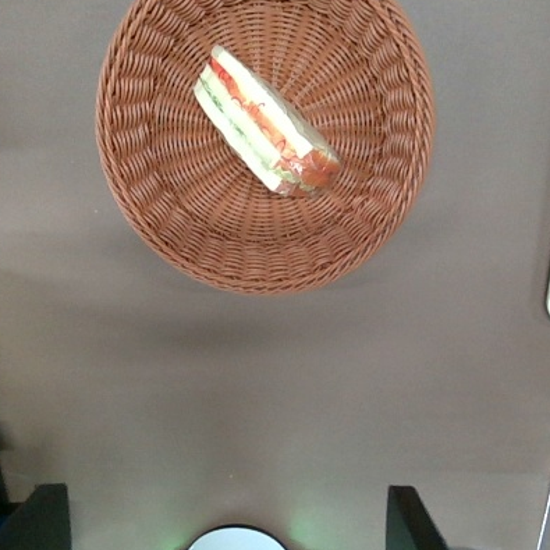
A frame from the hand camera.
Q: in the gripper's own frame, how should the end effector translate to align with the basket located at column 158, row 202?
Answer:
left: 3.8 inches, up: 4.1 inches
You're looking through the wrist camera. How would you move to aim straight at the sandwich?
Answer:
right: 0.3 inches, up: 6.4 inches
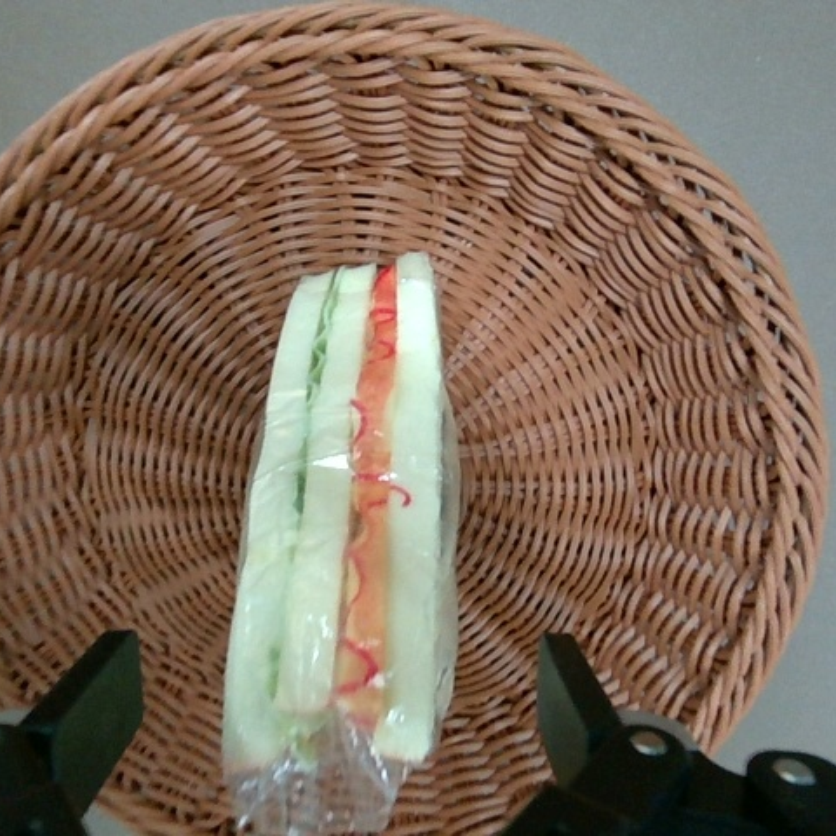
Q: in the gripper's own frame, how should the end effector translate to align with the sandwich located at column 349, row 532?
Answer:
right: 0.0 inches, up: 1.0 inches
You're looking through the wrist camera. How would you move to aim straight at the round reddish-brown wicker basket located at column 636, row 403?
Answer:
right: 4.0 inches, up: 1.8 inches
